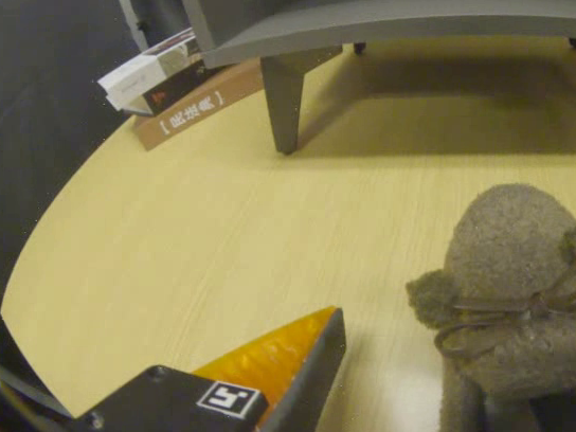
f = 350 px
Query: Tell me which of the spot at pixel (149, 252) and the spot at pixel (130, 180) is more distant from the lens.
(a) the spot at pixel (130, 180)
(b) the spot at pixel (149, 252)
Result: a
Query: What's the range from the camera to the spot at pixel (478, 144)?
(a) 0.151 m
(b) 0.405 m
(c) 0.665 m
(d) 0.247 m
Result: d
Query: Need depth of the spot at pixel (288, 247) from the camera.
(a) 0.122 m
(b) 0.244 m
(c) 0.984 m
(d) 0.490 m
Result: b
Query: Find the distance between the spot at pixel (430, 13) and the camera.
(a) 0.155 m
(b) 0.087 m
(c) 0.278 m
(d) 0.048 m
Result: a
Query: Checking: how far is the spot at pixel (174, 317) from my camera right now?
(a) 0.415 m
(b) 0.725 m
(c) 0.237 m
(d) 1.268 m
Result: c
Query: How far from the camera would you say the spot at pixel (499, 165) is?
(a) 0.131 m
(b) 0.222 m
Result: b
Query: how far is it the spot at pixel (149, 252) to the spot at pixel (174, 317)
(a) 0.357 m
(b) 0.714 m
(c) 0.178 m
(d) 0.089 m
Result: d
